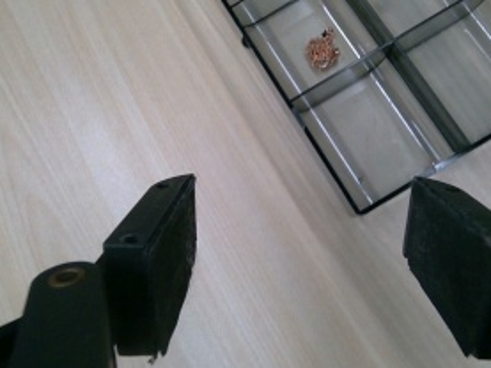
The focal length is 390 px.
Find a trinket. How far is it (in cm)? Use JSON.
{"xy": [323, 52], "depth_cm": 20.9}
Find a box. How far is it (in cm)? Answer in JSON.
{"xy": [358, 130], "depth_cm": 20.1}
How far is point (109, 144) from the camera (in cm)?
21.7
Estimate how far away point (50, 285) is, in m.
0.064
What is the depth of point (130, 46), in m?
0.226
